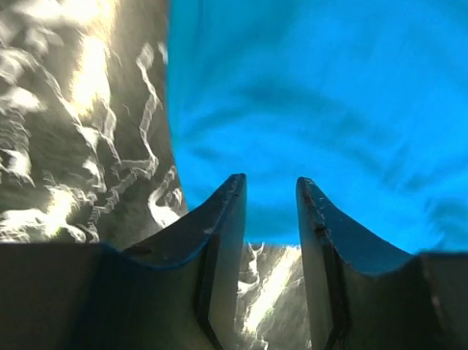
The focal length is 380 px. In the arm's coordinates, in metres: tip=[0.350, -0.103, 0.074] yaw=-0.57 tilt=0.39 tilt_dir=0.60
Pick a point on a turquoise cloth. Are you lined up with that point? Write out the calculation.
Turquoise cloth: pixel (382, 51)
Where the gripper would land: (255, 120)
Gap right in the picture ~ 0.064 m
Gap up in the picture ~ 0.037 m
Picture right, in the arm's axes = (cos(yaw), sin(yaw)) = (cos(-0.57), sin(-0.57)) = (0.842, -0.540)
Picture up, in the arm's axes = (-sin(yaw), cos(yaw)) = (0.540, 0.842)
Move = gap right * picture right + gap up * picture up = 0.064 * (0.842, -0.540) + 0.037 * (0.540, 0.842) = (0.074, -0.003) m
Goal = tip + move = (0.350, -0.103) + (0.074, -0.003) = (0.424, -0.106) m
Length of the move = sqrt(0.074**2 + (-0.003)**2) = 0.074 m
Lined up (within 0.02 m)? 0.074 >= 0.02, so no
